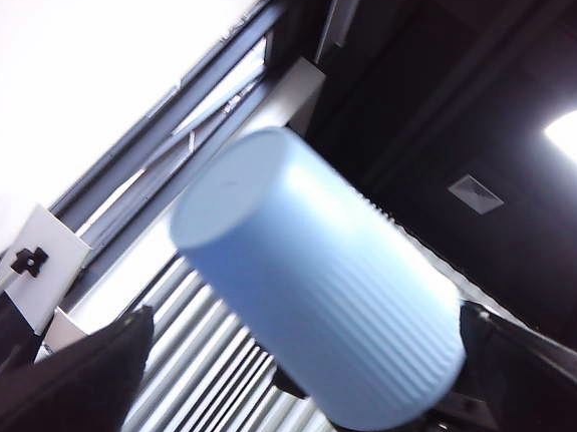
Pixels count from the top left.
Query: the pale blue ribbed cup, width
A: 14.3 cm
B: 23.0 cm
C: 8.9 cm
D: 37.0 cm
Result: C
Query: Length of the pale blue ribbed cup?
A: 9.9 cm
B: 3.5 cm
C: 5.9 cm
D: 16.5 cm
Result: D
